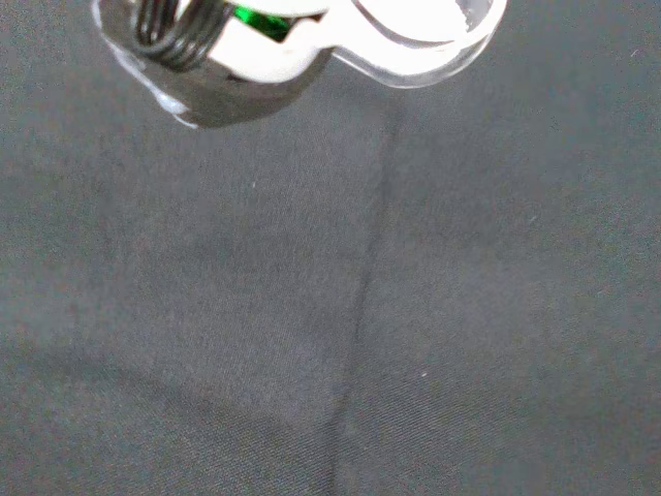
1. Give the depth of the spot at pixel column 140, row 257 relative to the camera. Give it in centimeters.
Around 21.2 cm.
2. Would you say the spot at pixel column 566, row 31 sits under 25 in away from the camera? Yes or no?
yes
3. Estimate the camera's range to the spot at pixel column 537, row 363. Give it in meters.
The spot at pixel column 537, row 363 sits about 0.223 m away.
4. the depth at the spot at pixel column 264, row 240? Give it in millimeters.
The spot at pixel column 264, row 240 sits about 225 mm away.
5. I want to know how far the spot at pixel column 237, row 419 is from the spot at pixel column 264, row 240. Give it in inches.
The distance is about 2.5 in.
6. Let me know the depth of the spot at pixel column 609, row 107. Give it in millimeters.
297 mm, roughly.
